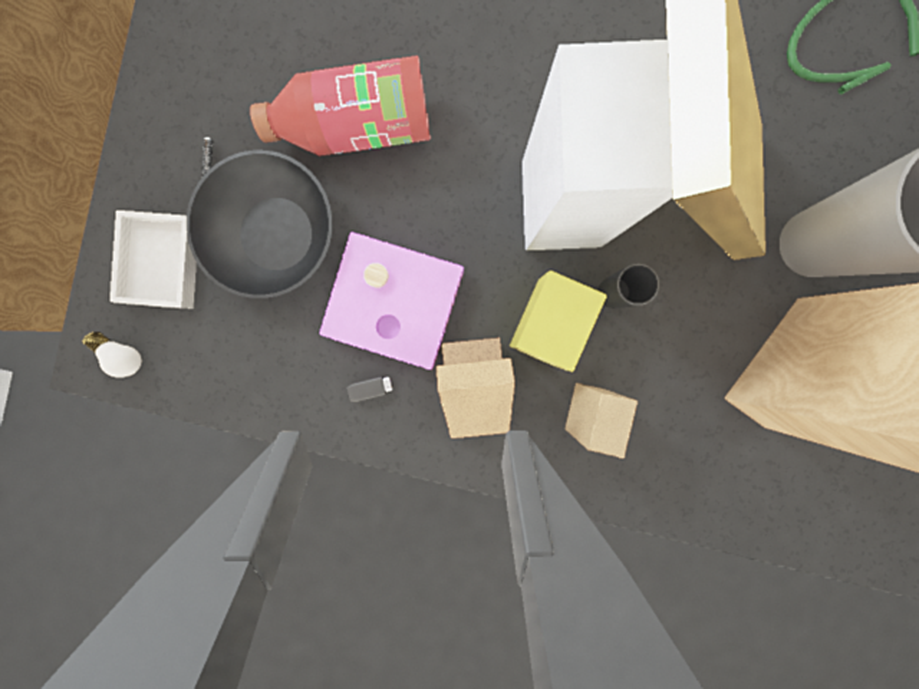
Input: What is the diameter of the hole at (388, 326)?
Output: about 0.9 in
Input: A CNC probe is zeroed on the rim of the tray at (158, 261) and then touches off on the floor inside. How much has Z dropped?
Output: about 0.5 in
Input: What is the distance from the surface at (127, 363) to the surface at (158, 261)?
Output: about 4.0 in
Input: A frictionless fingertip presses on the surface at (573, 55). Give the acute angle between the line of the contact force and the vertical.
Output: about 0 degrees
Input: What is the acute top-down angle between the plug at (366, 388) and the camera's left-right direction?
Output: about 14 degrees
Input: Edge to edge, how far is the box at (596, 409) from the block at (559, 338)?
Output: about 0.9 in
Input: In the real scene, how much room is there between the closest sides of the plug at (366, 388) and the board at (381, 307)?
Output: about 0.8 in
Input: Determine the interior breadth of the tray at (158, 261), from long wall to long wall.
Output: about 2.3 in
